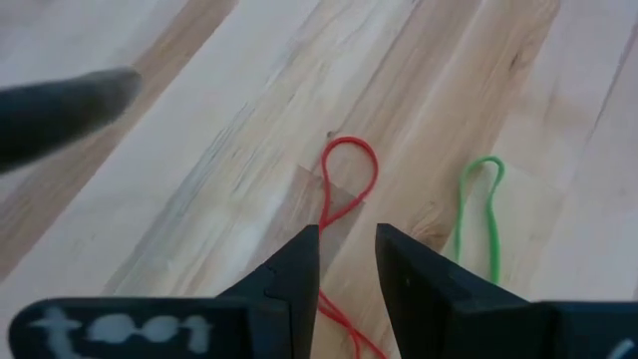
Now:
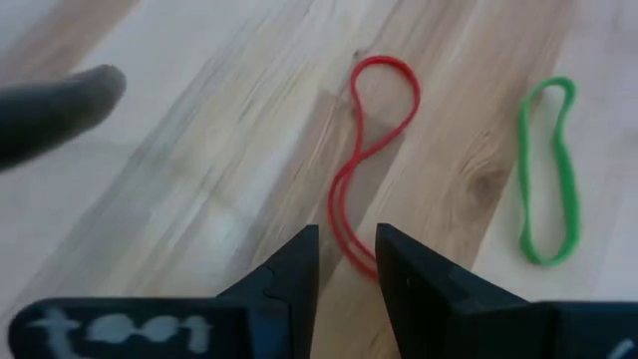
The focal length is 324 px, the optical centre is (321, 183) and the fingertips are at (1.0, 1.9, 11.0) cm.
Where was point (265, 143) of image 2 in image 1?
[253, 210]
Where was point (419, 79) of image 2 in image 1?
[377, 156]
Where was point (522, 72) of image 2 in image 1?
[464, 150]
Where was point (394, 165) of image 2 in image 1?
[354, 227]
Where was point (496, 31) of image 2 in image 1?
[445, 115]
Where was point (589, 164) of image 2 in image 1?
[514, 228]
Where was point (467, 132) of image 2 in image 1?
[414, 201]
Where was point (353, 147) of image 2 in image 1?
[321, 213]
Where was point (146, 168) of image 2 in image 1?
[164, 230]
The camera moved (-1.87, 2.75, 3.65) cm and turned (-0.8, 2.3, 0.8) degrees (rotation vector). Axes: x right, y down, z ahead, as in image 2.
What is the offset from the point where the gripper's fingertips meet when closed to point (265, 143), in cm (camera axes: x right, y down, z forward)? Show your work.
In image 1: (253, 210)
Lens distortion: small
Corrected for the turn = (253, 210) rotated by (0.8, -2.3, -0.8) degrees = (240, 207)
Shift in y = 207 - 143 = 64 px
Pixels from centre = 207 - 183 = 24 px
Depth = (focal length * move down - pixels from centre * move ahead) / shift = (324 * 2.75 - 24 * 3.65) / 64 = (891 - 87.6) / 64 = 803.4 / 64 = 12.6 cm
Right of the camera = (x - centre x) * depth / focal length = (265 - 321) * 12.6 / 324 = -2.2 cm
Down from the camera = (y - centre y) * depth / focal length = (143 - 183) * 12.6 / 324 = -1.6 cm
Offset = (right, down, depth) - fingertips = (-2.2, -1.6, 12.6) - (1.0, 1.9, 11.0) = (-3.2, -3.5, 1.6) cm
Between the fingers? no
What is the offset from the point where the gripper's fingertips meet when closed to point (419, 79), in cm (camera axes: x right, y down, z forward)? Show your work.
In image 1: (377, 156)
Lens distortion: small
Corrected for the turn = (377, 156) rotated by (0.8, -2.3, -0.8) degrees = (363, 151)
Shift in y = 151 - 79 = 72 px
Pixels from centre = 151 - 183 = -32 px
Depth = (focal length * move down - pixels from centre * move ahead) / shift = (324 * 2.75 - (-32) * 3.65) / 72 = (891 - (-116.8)) / 72 = 1007.8 / 72 = 14.0 cm
Right of the camera = (x - centre x) * depth / focal length = (419 - 321) * 14.0 / 324 = 4.2 cm
Down from the camera = (y - centre y) * depth / focal length = (79 - 183) * 14.0 / 324 = -4.5 cm
Offset = (right, down, depth) - fingertips = (4.2, -4.5, 14.0) - (1.0, 1.9, 11.0) = (3.2, -6.4, 3.0) cm
Between the fingers? no
